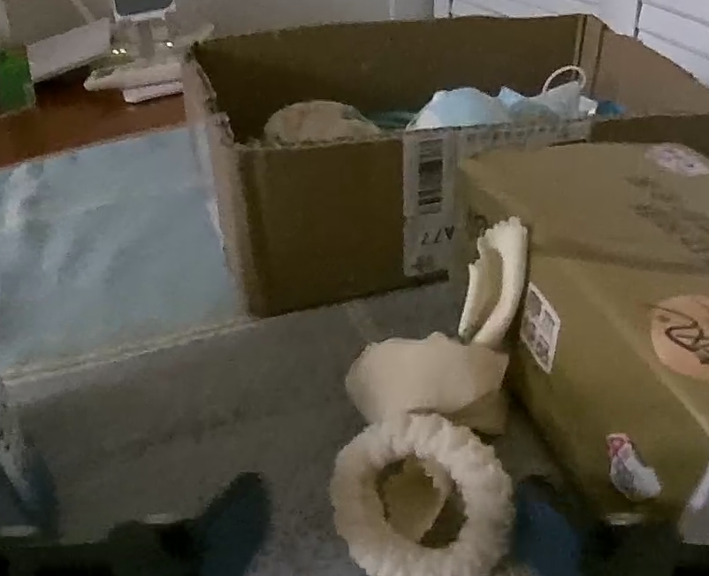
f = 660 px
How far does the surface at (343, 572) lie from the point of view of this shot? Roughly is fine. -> That's 15 centimetres.
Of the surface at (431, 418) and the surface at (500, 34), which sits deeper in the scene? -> The surface at (500, 34) is deeper.
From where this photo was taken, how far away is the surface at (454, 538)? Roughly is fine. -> The depth is 15 centimetres.
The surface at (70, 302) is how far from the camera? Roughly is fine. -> Around 25 centimetres.
